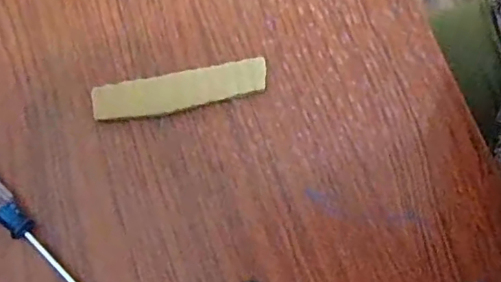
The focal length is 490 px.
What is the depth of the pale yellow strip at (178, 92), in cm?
24.6
